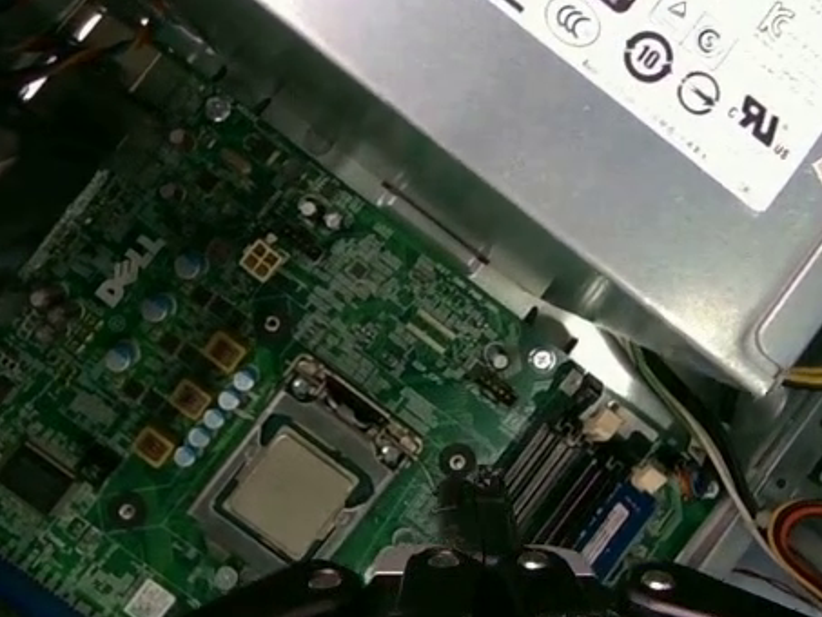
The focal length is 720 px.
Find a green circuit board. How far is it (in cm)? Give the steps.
Pixel: (216, 273)
Edge pixels: (70, 606), (382, 211)
Size in the image = √((382 - 70)² + (606 - 211)²) = 503 px
True size ≈ 16.0 cm
Distance from the camera = focal length × true size / size in the image = 720 × 16.0 / 503 = 22.9 cm
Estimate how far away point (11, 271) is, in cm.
17.7
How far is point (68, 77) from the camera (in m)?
0.195
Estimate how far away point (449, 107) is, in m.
0.093
